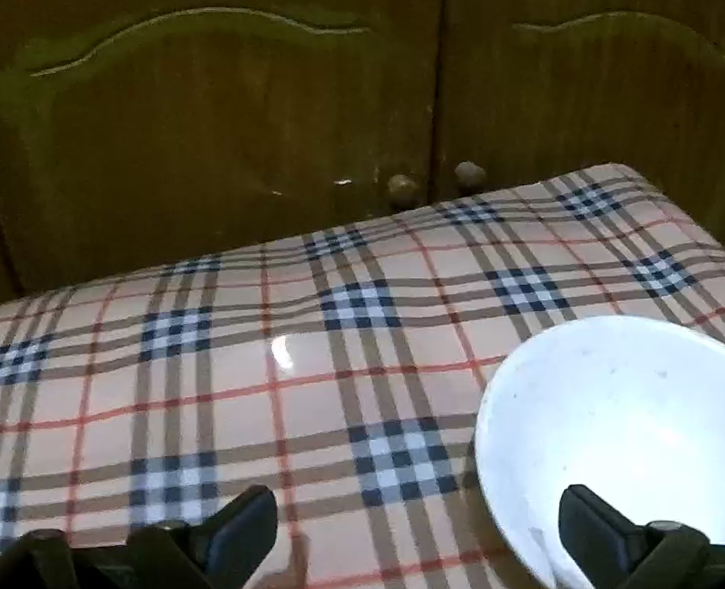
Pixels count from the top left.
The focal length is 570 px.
Operator: Which is the more faraway one, the counter at (116, 378) or the white bowl at (646, 448)?
A. the counter
B. the white bowl
Robot: A. the counter
Operator: Please report the distance between the lens and the brown cupboard at (346, 94).
A. 420 millimetres
B. 299 millimetres
Robot: A. 420 millimetres
Operator: Which is the more faraway one, pixel (183, 156) or pixel (394, 422)?
A. pixel (394, 422)
B. pixel (183, 156)
Robot: B. pixel (183, 156)
